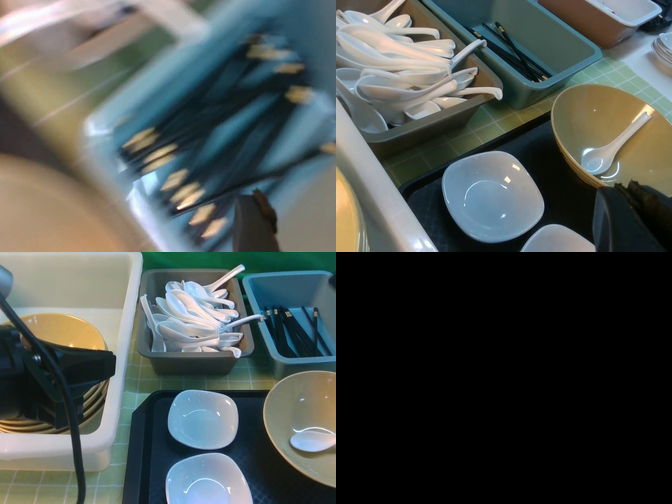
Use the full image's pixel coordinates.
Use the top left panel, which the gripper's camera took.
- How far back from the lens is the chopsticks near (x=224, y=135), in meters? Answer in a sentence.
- The chopsticks near (x=224, y=135) lies at roughly 0.360 meters from the camera.
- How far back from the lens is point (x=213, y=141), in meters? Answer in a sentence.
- Point (x=213, y=141) lies at roughly 0.356 meters from the camera.
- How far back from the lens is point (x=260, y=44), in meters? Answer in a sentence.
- Point (x=260, y=44) lies at roughly 0.390 meters from the camera.
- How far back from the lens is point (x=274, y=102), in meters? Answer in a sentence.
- Point (x=274, y=102) lies at roughly 0.385 meters from the camera.
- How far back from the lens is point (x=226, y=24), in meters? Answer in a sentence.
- Point (x=226, y=24) lies at roughly 0.292 meters from the camera.
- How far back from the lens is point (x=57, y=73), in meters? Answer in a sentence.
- Point (x=57, y=73) lies at roughly 0.329 meters from the camera.
